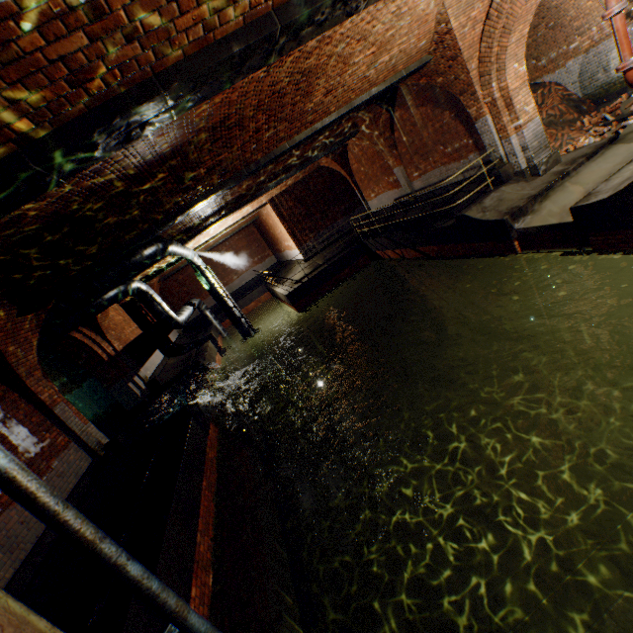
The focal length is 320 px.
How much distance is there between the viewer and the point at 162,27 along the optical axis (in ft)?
8.04

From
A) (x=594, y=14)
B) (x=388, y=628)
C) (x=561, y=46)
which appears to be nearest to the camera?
(x=388, y=628)

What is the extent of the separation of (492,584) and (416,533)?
1927 mm

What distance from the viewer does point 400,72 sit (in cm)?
834

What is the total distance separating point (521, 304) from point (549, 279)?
133 centimetres

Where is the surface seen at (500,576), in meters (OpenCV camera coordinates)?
(3.77, 5.31, 6.47)

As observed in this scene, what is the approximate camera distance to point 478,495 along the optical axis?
8125mm

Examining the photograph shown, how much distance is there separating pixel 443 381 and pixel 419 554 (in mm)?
6070

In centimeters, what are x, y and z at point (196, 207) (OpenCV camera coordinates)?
(-290, -263, 762)

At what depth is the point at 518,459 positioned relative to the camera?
8.27 metres

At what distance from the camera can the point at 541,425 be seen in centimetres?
842

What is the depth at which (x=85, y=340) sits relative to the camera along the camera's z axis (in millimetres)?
11008

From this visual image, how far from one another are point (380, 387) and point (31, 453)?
11.8 metres

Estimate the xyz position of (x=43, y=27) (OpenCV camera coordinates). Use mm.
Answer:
(-1726, -1825, 1997)

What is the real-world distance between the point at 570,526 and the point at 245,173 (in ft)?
34.4

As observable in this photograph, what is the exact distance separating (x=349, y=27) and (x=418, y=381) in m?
11.5

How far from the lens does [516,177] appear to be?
377 inches

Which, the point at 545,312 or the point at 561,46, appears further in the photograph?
the point at 561,46

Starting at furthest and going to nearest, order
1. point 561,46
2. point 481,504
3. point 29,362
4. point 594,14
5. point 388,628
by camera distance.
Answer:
point 561,46 → point 594,14 → point 481,504 → point 29,362 → point 388,628

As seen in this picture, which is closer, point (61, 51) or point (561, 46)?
point (61, 51)

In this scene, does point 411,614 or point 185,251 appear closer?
point 411,614

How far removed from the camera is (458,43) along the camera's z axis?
7961 mm

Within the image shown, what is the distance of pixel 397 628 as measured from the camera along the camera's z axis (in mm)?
6477
